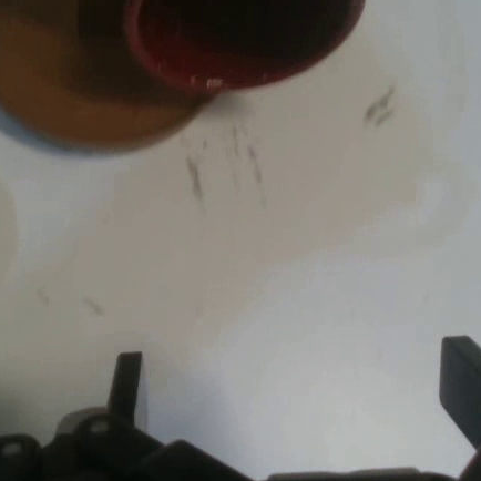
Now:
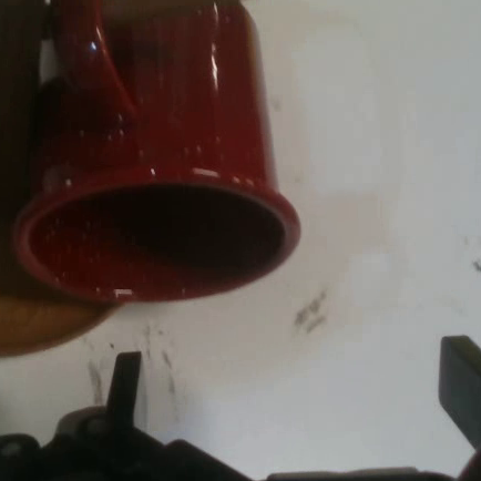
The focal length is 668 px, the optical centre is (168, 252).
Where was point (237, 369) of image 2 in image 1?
[315, 157]
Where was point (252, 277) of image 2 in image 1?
[325, 53]
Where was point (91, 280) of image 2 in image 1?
[186, 71]
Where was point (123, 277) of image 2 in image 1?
[213, 69]
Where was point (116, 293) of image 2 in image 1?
[208, 81]
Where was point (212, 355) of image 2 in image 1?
[292, 146]
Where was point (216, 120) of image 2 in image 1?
out of view
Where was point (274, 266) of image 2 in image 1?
[345, 36]
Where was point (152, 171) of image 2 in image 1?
out of view
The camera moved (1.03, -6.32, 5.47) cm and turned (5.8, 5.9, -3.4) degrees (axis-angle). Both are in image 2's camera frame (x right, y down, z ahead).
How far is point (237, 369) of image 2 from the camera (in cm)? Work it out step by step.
Match in image 1: (315, 157)
Lens distortion: small
Without the rotation = (315, 157) rotated by (-5.8, -5.9, 3.4) degrees = (247, 233)
Parallax in y = 233 − 369 = -136 px
Pixels from centre = 233 − 252 = -19 px
Depth = (focal length × move down − pixels from centre × move ahead) ÷ parallax = (668 × (-6.32) − (-19) × 5.47) ÷ (-136) = (-4221.76 − (-103.93)) ÷ (-136) = -4117.83 ÷ (-136) = 30.3 cm
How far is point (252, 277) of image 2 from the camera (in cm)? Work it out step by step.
Match in image 1: (325, 53)
Lens distortion: small
Without the rotation = (325, 53) rotated by (-5.8, -5.9, 3.4) degrees = (260, 135)
Parallax in y = 135 − 277 = -142 px
Pixels from centre = 135 − 252 = -117 px
Depth = (focal length × move down − pixels from centre × move ahead) ÷ parallax = (668 × (-6.32) − (-117) × 5.47) ÷ (-142) = (-4221.76 − (-639.99)) ÷ (-142) = -3581.77 ÷ (-142) = 25.2 cm
